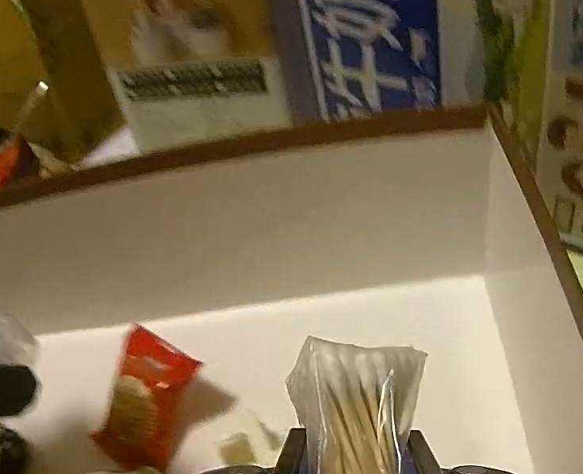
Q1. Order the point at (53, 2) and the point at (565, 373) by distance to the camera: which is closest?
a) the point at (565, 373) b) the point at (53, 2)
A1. a)

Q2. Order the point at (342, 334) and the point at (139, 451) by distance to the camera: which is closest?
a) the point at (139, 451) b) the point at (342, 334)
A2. a)

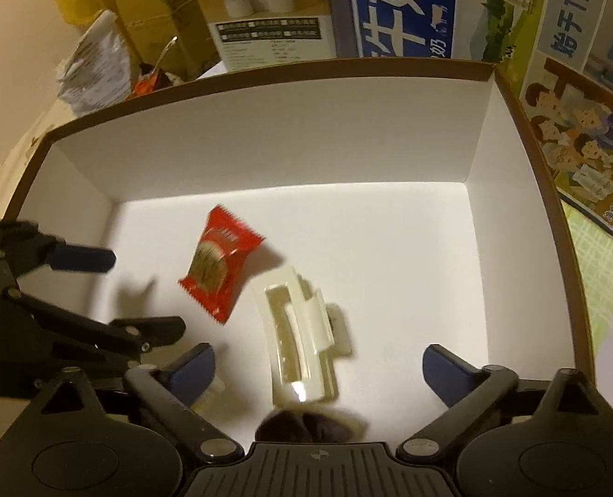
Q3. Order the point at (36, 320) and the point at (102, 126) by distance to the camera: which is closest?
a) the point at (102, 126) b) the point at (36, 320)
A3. b)

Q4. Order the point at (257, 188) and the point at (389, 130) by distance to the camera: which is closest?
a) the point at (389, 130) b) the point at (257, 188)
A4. a)

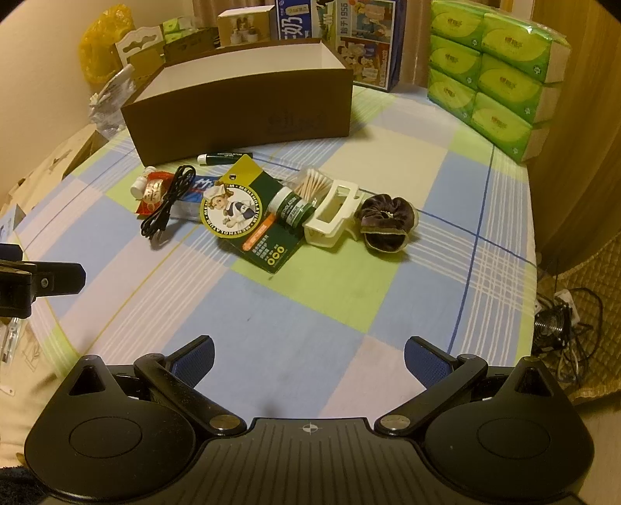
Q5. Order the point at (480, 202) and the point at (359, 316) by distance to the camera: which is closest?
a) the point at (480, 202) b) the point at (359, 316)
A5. b)

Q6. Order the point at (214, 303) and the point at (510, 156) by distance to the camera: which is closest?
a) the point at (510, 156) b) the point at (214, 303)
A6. b)

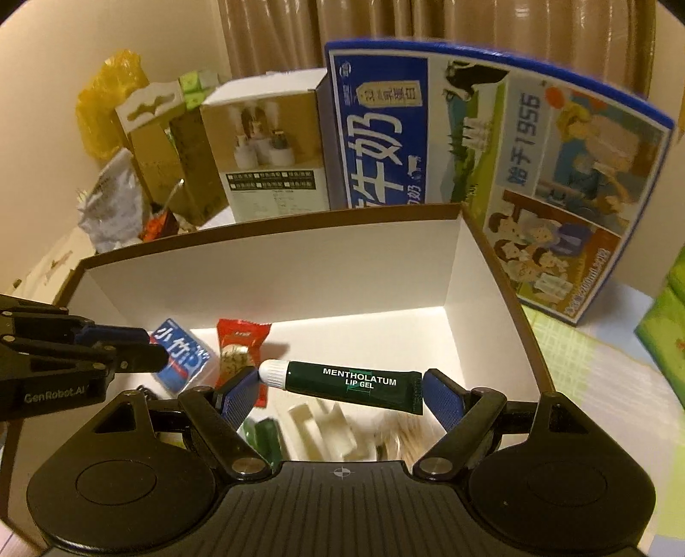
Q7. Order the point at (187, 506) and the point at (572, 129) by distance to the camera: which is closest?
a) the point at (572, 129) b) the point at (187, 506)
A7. b)

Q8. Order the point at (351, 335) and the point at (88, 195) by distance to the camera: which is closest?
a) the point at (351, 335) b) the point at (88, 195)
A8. a)

